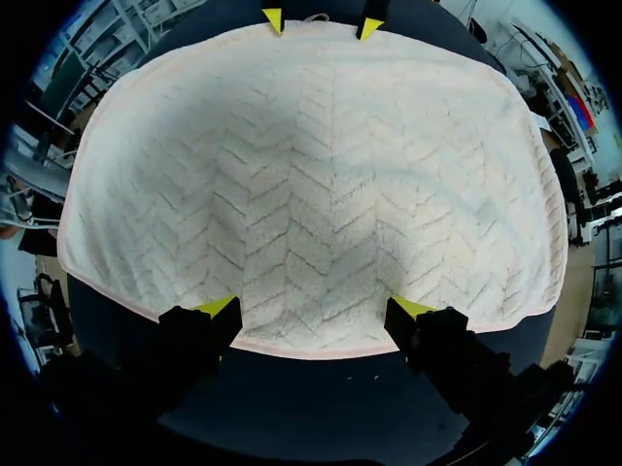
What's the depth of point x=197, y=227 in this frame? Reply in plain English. 11.8 centimetres or so.
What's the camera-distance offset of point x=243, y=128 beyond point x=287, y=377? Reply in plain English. The gap is 2.7 centimetres.
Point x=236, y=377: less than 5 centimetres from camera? nope
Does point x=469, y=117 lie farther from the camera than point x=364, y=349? yep
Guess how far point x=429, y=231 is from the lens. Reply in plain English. I'd say 11.3 centimetres.
